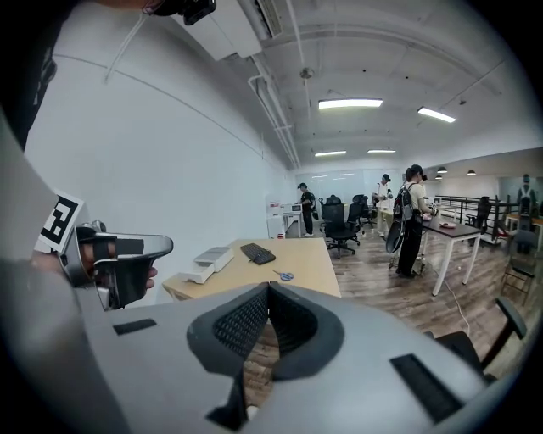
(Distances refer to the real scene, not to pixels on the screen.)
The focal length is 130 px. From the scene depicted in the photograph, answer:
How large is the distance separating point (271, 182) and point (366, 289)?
274.8 centimetres

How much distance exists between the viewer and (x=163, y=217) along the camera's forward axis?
0.687 m

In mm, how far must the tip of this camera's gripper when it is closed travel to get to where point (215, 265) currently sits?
758

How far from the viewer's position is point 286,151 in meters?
3.534

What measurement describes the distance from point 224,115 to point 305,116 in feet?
9.884

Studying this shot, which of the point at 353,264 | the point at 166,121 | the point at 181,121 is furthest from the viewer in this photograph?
the point at 353,264

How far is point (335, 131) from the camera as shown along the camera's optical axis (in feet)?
12.871

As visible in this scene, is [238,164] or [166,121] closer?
[166,121]

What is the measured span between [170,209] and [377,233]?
14.456 ft

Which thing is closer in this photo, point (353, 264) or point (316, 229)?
point (353, 264)

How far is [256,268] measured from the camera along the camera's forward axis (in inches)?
31.21

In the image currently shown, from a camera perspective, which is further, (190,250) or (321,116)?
(321,116)

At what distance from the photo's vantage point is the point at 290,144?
3.288 m

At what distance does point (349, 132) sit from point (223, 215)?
5.439 metres

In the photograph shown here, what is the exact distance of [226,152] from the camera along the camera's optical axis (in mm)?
1368

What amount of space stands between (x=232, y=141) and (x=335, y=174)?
14.701 feet

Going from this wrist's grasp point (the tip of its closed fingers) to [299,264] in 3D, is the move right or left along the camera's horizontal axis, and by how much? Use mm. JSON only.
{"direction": "right", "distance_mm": 194}

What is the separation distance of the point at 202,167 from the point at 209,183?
6.45 inches

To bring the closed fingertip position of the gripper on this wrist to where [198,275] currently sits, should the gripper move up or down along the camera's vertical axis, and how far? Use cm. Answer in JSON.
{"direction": "down", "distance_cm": 24.4}

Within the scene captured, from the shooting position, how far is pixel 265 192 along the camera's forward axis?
2.526 meters

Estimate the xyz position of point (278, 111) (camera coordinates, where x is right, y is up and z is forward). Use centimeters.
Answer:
(13.5, 183.0, 177.3)

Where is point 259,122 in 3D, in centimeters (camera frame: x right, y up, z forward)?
(-24.9, 212.9, 238.9)

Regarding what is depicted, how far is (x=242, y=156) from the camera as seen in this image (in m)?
1.707

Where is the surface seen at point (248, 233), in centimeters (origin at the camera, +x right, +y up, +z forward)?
(-31.9, -19.0, 179.6)

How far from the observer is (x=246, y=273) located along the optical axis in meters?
0.740

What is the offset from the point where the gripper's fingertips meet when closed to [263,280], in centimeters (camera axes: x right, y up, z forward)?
(-3.2, -27.2, 53.9)

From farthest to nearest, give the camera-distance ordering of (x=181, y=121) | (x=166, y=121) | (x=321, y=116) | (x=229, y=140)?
(x=321, y=116), (x=229, y=140), (x=181, y=121), (x=166, y=121)
